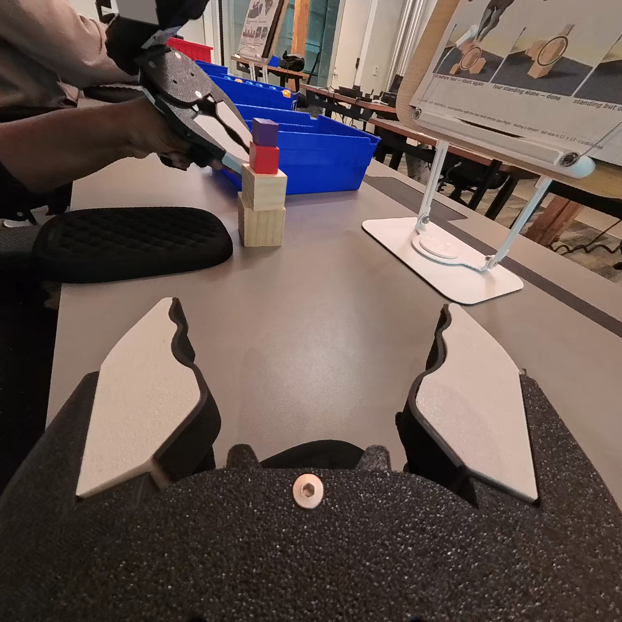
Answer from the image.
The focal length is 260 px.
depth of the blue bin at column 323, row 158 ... 18.6 inches
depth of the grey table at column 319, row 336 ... 9.7 inches
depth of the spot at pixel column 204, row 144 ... 10.9 inches
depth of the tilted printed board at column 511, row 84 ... 10.9 inches
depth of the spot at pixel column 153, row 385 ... 2.9 inches
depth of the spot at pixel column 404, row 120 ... 14.9 inches
